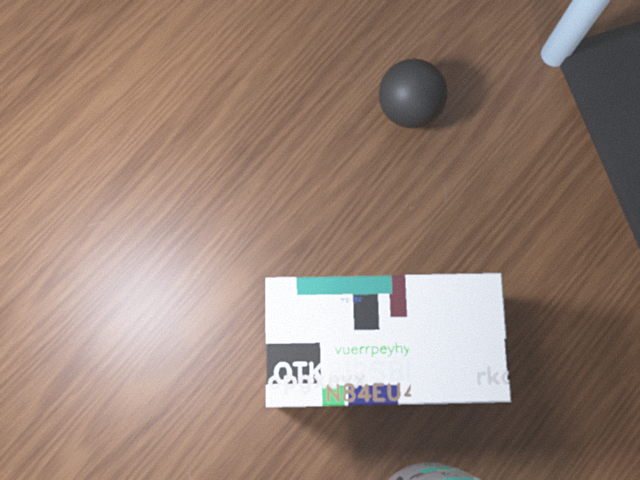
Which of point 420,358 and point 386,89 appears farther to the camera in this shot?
point 386,89

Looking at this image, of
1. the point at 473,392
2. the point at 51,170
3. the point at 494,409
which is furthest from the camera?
the point at 51,170

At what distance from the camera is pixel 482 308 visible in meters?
0.377

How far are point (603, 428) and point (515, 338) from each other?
72mm

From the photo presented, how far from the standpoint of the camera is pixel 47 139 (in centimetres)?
47.2

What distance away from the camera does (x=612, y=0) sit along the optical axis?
0.496 metres

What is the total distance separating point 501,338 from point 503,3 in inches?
9.65

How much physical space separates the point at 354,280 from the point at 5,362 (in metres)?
0.223

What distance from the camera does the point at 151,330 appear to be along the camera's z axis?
446 mm

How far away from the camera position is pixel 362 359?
0.371 meters

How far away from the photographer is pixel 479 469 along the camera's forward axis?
42.9 centimetres

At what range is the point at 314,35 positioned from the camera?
0.490 metres

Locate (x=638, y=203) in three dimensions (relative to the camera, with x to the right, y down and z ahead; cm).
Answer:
(19.7, -2.3, 45.2)

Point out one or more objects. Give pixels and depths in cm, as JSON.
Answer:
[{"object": "ball", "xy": [413, 93], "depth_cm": 43.7}]

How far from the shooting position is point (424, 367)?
14.56 inches

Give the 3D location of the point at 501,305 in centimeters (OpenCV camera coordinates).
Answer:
(9.3, 3.4, 37.7)

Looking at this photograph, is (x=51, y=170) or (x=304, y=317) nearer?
(x=304, y=317)

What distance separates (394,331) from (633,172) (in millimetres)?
199
